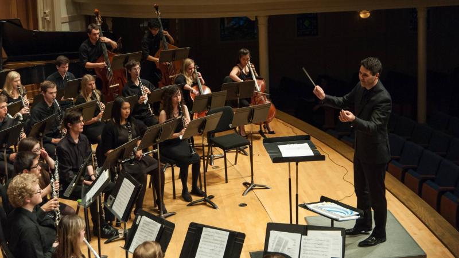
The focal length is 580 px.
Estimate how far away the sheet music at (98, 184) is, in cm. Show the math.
Endpoints: (109, 171), (86, 203)
Real size ≈ 32.5 cm
Size in the image = √((109 − 86)² + (203 − 171)²) = 39 px
Depth = focal length × real size ÷ size in the image = 580 × 32.5 ÷ 39 = 483.3 cm
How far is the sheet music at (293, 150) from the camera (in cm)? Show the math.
Endpoints: (279, 151), (311, 149)
Real size ≈ 27.9 cm
Size in the image = √((311 − 279)² + (151 − 149)²) = 32 px
Depth = focal length × real size ÷ size in the image = 580 × 27.9 ÷ 32 = 505.7 cm
